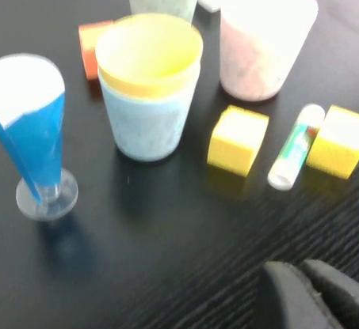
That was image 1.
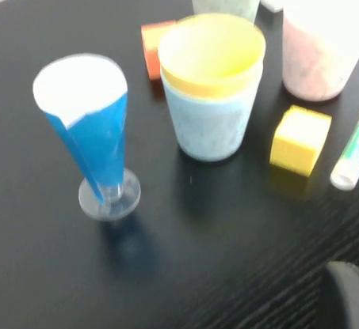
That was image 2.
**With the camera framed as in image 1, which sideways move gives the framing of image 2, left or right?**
left

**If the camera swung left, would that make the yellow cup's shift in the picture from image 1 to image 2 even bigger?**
yes

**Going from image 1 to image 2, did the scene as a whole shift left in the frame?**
no

